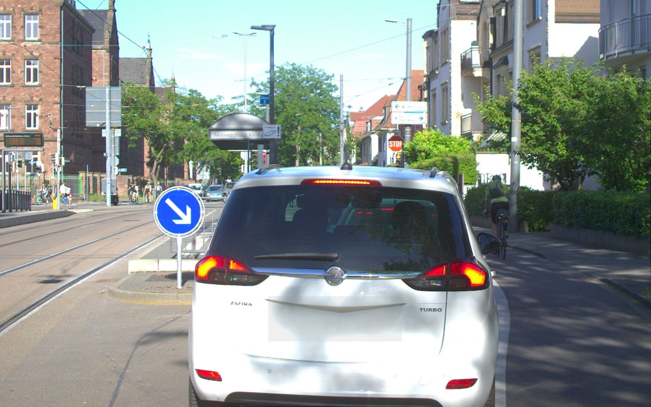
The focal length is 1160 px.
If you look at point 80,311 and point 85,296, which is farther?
point 85,296

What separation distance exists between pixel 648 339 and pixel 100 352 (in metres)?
5.64

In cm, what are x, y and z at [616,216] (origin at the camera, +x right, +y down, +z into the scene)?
(661, 38, 2616)

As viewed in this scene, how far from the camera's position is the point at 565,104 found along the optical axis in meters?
33.2

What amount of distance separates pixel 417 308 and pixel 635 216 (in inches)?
770

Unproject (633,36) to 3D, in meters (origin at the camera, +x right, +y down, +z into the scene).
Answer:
(10.30, -5.36, 38.58)

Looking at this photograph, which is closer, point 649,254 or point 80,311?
point 80,311

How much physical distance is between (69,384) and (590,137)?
22753 mm

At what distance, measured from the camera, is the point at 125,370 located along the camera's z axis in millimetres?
9472

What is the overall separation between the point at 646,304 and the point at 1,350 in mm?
8822

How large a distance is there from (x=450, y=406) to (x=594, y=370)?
13.7ft

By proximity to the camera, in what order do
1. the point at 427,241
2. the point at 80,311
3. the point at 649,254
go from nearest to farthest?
the point at 427,241 < the point at 80,311 < the point at 649,254

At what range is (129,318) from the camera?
42.6 feet

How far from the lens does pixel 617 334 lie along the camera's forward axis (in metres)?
12.6

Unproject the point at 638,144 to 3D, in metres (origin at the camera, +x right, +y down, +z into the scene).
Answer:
(7.85, -1.35, 28.94)

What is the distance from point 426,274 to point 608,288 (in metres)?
12.4

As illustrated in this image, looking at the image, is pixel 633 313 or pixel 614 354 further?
pixel 633 313

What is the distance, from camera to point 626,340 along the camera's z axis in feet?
39.1

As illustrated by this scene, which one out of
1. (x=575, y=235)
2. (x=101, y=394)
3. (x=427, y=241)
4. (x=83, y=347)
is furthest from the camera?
(x=575, y=235)

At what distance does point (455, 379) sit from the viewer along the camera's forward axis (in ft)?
20.4

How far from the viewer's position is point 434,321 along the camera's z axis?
6.23 meters

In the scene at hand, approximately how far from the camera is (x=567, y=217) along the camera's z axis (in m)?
30.5

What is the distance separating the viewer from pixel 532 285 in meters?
18.1
